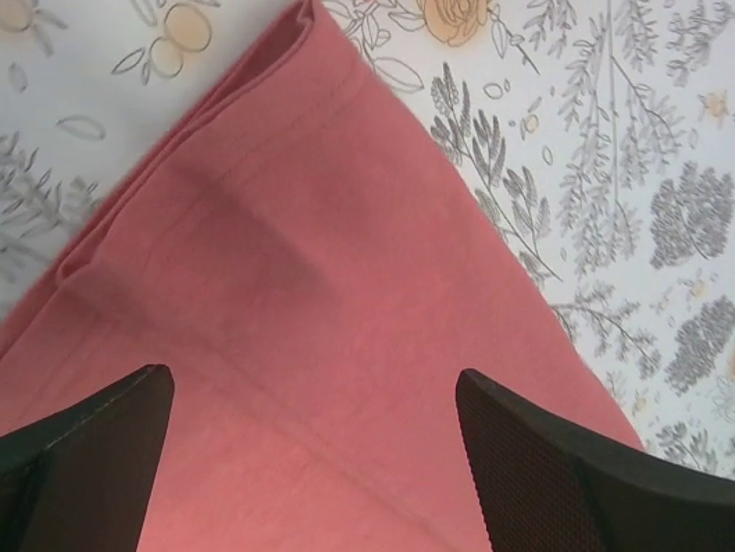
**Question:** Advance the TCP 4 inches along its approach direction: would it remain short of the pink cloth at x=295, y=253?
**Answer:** no

